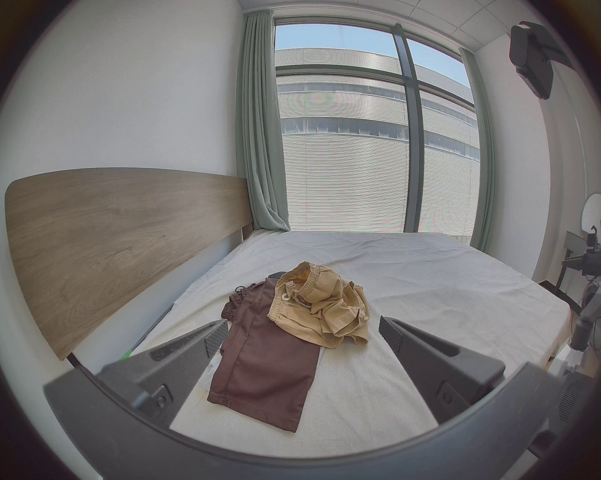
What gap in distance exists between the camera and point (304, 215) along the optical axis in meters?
1.514

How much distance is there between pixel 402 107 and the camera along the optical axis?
3.936ft

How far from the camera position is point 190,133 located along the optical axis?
63.8cm

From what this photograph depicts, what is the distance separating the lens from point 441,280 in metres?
0.597

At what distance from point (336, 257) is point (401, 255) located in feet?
1.379

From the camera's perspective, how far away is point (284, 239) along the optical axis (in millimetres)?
1201

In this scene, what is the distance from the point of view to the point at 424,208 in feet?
4.575

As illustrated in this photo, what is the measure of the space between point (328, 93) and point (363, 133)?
0.523 m

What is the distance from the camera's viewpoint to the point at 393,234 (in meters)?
1.353

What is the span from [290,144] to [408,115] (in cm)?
128.4

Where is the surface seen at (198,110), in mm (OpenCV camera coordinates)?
(-570, -733, 663)

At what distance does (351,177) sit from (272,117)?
2.878 ft

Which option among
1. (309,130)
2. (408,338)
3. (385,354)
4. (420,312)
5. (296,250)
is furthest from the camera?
(309,130)

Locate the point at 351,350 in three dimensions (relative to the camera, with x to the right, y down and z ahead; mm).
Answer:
(129, 278, 353)

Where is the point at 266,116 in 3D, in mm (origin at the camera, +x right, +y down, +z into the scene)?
(-279, -1035, 1138)

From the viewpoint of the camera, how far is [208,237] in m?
0.783

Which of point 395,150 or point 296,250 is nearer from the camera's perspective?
point 296,250

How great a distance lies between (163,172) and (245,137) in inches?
35.94

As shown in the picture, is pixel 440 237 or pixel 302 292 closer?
pixel 302 292

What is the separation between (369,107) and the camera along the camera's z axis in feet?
4.017

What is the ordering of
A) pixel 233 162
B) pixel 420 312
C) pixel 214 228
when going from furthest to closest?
pixel 233 162
pixel 214 228
pixel 420 312

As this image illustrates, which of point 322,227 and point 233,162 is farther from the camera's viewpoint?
point 322,227

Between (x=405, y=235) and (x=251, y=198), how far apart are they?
142.3cm
